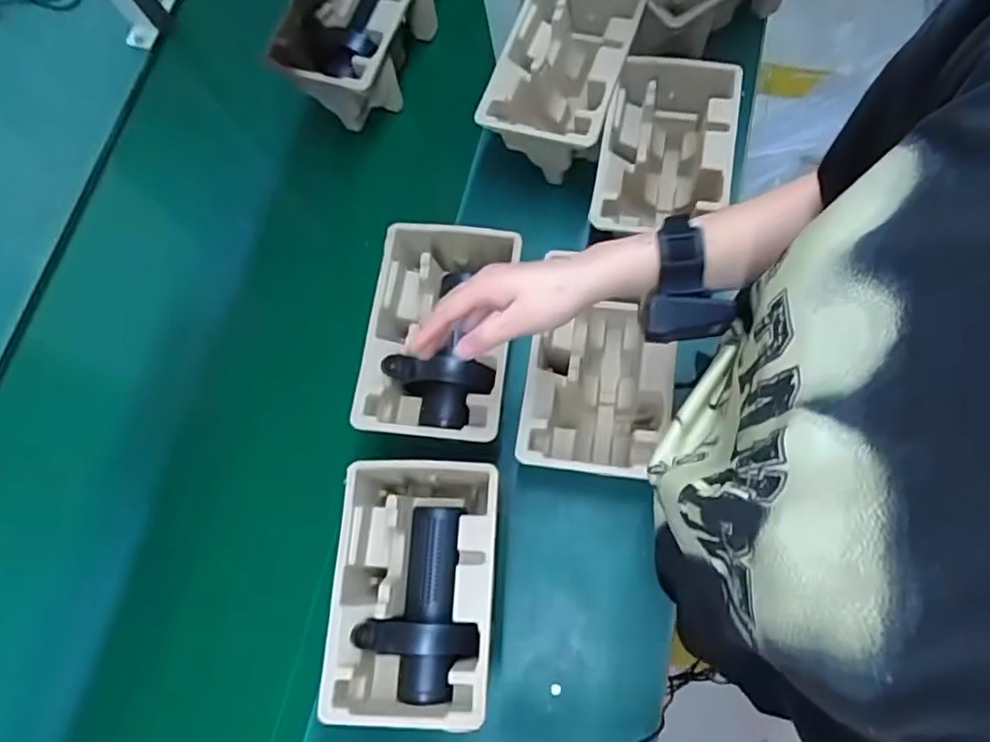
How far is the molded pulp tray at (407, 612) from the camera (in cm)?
58.5
